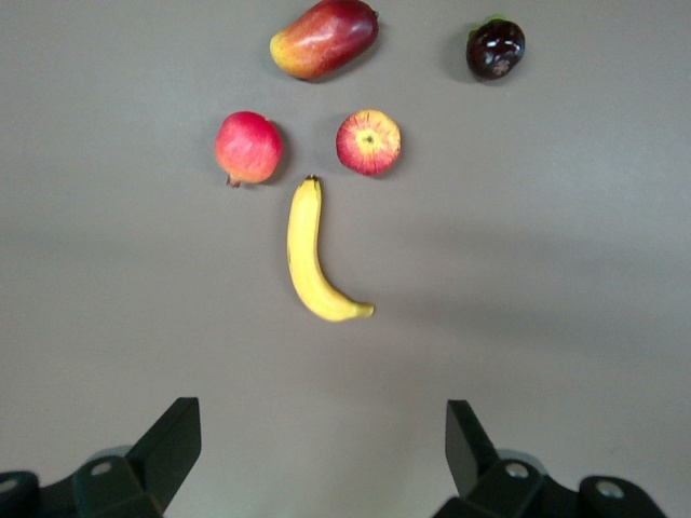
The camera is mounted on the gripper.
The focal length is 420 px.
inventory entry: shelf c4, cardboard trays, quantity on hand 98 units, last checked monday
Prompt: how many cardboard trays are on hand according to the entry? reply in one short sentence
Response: there are 98 units of cardboard trays on hand.

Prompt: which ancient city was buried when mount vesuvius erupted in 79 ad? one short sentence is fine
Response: pompeii was buried by the eruption, along with nearby herculaneum.

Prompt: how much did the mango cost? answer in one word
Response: unknown

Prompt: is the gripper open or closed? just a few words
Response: it's open

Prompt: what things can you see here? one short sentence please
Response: there's a mango, a pomegranate, an apple, a banana and a dark eggplant-like item on a grey surface, plus two black gripper fingers.

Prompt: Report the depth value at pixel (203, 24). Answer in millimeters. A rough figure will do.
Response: roughly 495 mm

